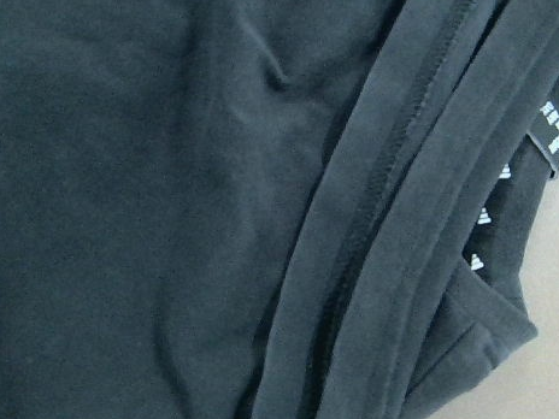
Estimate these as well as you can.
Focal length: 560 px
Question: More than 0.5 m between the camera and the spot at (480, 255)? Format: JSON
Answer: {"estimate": false}

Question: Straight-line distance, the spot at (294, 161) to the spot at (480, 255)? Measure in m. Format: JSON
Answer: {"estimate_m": 0.085}

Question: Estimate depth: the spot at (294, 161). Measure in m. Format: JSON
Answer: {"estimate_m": 0.185}

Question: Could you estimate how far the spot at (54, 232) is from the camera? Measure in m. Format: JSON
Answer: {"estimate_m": 0.170}

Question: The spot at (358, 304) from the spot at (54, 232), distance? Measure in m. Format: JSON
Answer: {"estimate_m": 0.097}

